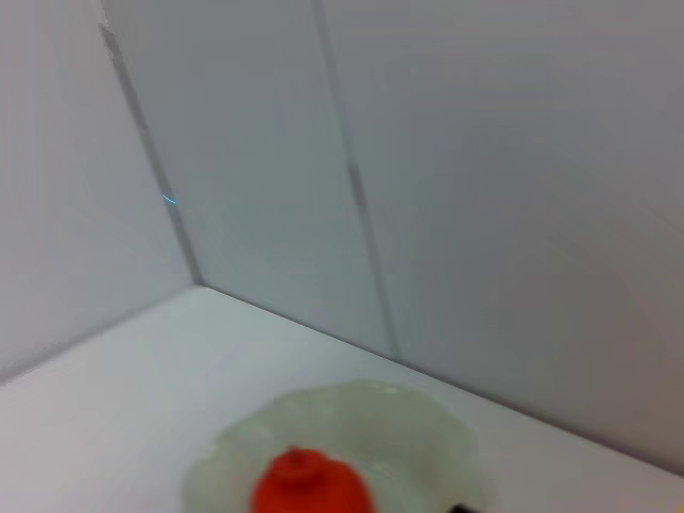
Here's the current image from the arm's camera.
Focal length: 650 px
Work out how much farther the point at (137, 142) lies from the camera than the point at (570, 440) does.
0.382 metres.
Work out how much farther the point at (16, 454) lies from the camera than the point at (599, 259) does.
0.220 metres.
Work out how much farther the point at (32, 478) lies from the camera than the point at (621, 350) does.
0.157 metres.
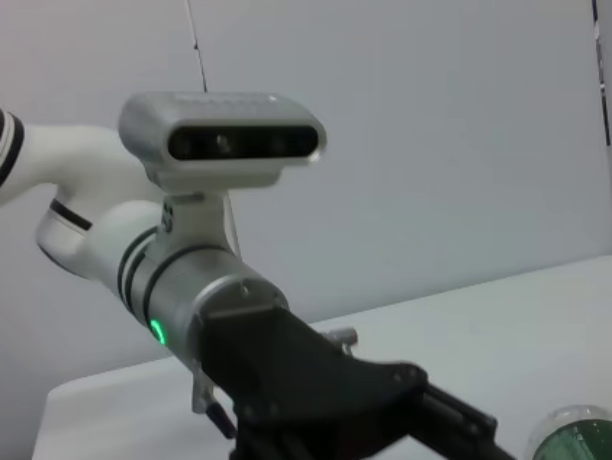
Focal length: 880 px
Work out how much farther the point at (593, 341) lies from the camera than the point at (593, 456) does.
0.316 metres.
